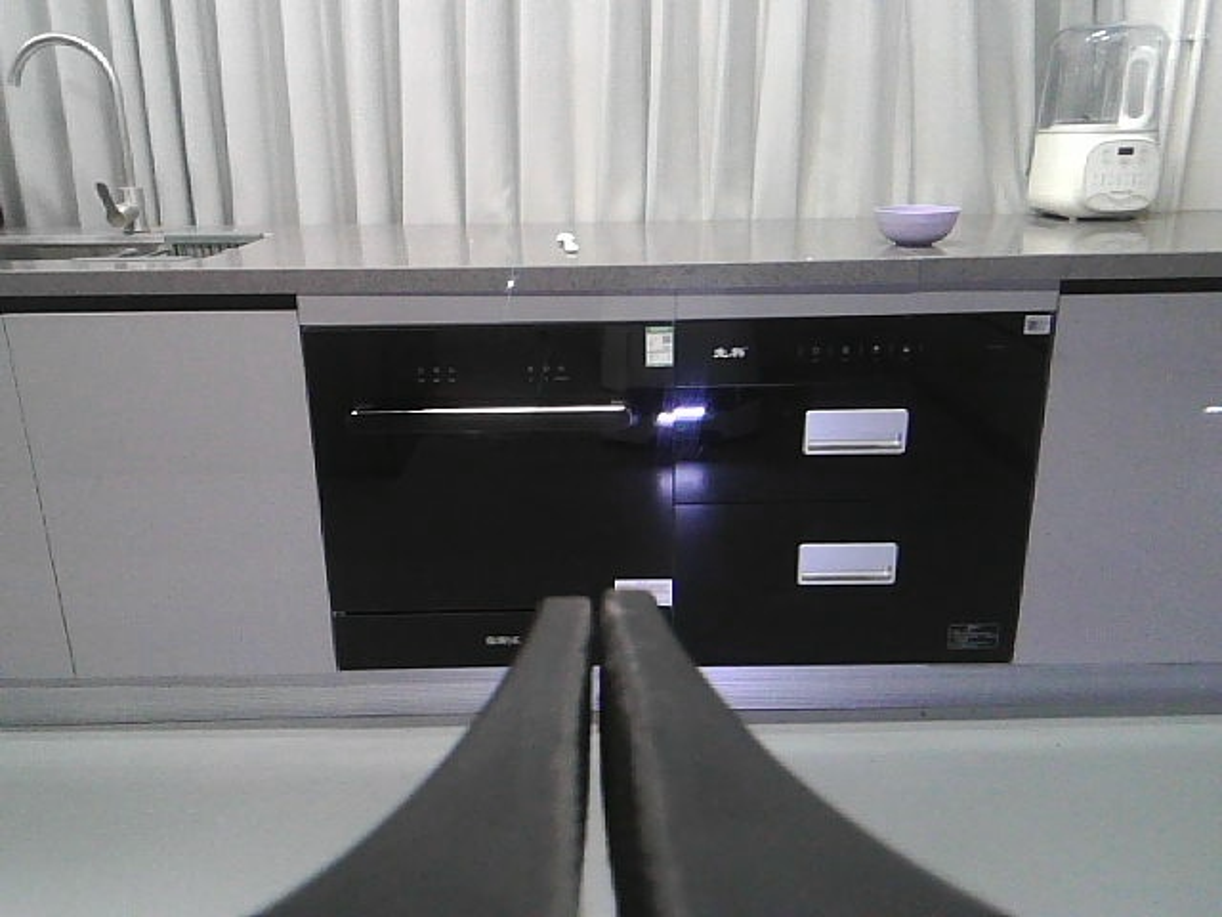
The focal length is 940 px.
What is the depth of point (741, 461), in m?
1.539
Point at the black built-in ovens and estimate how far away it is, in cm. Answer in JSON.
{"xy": [669, 480], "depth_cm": 154.8}
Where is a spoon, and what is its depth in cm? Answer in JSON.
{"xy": [566, 241], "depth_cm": 164.8}
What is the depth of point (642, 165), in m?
2.019
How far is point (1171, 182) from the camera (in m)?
1.985
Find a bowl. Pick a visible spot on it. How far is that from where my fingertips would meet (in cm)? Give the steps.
Where the fingertips would meet: pixel (592, 654), depth ≈ 12.0 cm
Bowl: pixel (917, 224), depth ≈ 149.7 cm
Forward = object depth - fingertip depth = 149.7 - 12.0 = 137.7 cm
Right of the fingertips ≈ 51.5 cm
Down from the fingertips ≈ -33.7 cm
Total distance = sqrt(forward^2 + right^2 + down^2) = sqrt(137.7^2 + 51.5^2 + (-33.7)^2) = 150.8 cm
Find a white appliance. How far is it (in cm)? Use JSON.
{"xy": [1096, 125], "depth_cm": 182.4}
